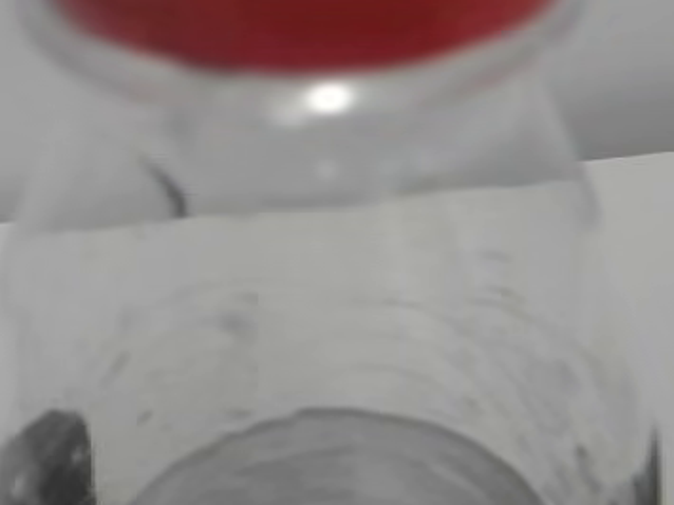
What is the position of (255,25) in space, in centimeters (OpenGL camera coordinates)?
(-3.1, 8.7, -35.6)

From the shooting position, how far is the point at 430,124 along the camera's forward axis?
37.9cm

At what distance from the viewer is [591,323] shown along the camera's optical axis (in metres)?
0.32

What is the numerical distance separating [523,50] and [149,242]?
175 mm

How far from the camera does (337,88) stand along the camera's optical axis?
37.3 cm

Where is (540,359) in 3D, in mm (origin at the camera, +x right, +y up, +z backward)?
(67, -35, -306)

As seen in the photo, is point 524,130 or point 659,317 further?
point 524,130

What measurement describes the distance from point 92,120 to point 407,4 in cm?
13.2

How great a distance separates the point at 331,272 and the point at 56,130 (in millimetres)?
130

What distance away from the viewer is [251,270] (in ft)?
1.09

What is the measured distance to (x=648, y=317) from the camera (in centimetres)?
32.3

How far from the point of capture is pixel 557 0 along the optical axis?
14.96 inches

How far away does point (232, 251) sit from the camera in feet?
1.11

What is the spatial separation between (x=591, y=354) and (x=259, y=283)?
0.380ft

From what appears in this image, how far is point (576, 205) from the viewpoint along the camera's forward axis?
369 mm

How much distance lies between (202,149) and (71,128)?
0.174 ft

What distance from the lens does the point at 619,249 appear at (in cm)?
35.3

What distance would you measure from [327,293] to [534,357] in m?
0.07

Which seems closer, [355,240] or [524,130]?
[355,240]

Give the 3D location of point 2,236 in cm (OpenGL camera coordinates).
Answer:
(-12.7, 0.6, -36.4)
